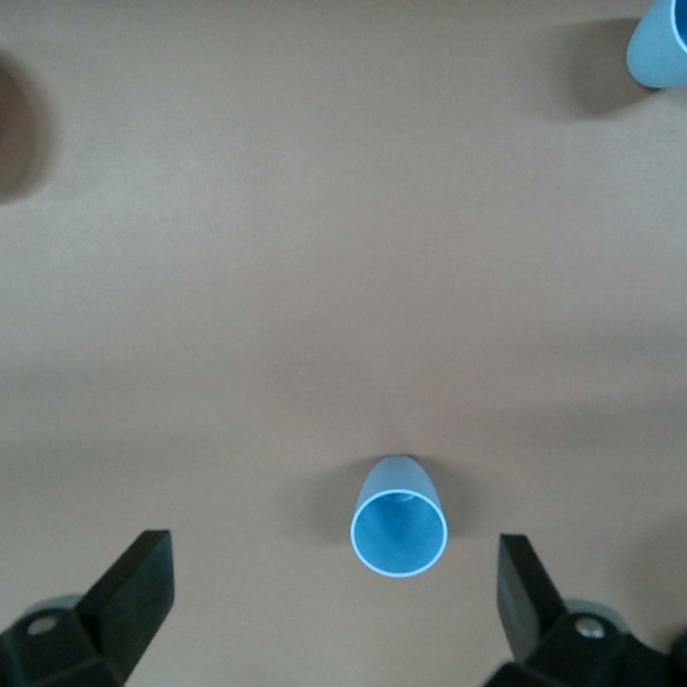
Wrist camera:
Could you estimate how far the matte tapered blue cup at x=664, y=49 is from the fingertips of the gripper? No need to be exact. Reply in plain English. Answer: Straight-line range from the fingertips to the matte tapered blue cup at x=664, y=49: 42 cm.
